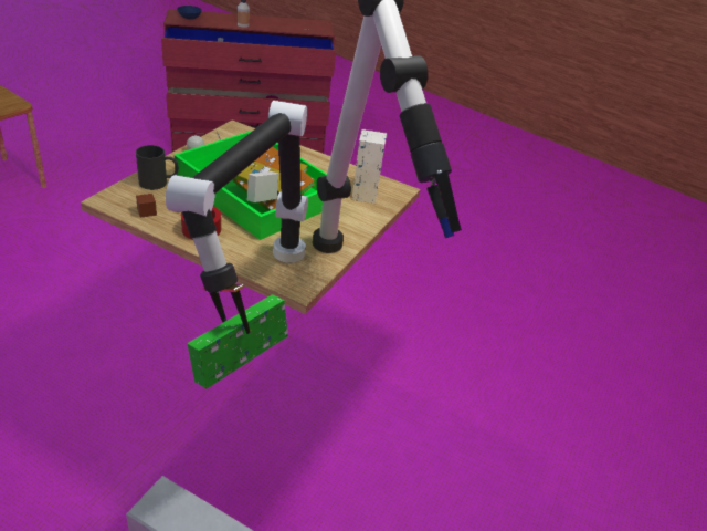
(1) Is the mug at (152, 167) or is the surface at (276, 337) the farther one from the camera?
Solution: the mug at (152, 167)
(2) So how far away from us is the box at (262, 186) in this picture (m)?
Solution: 1.76 metres
(3) Of the surface at (641, 489) and the surface at (334, 311), which lies nearer to the camera?
Solution: the surface at (641, 489)
(4) Of the surface at (123, 397) and the surface at (249, 346), which lies nearer to the camera?
Solution: the surface at (249, 346)
(5) Any idea how far the mug at (152, 167) is from the box at (262, 186) (m)?
Solution: 0.33 metres
(6) How far does the surface at (607, 518) lie from the point of view of this shot (m)?
Solution: 2.26 metres
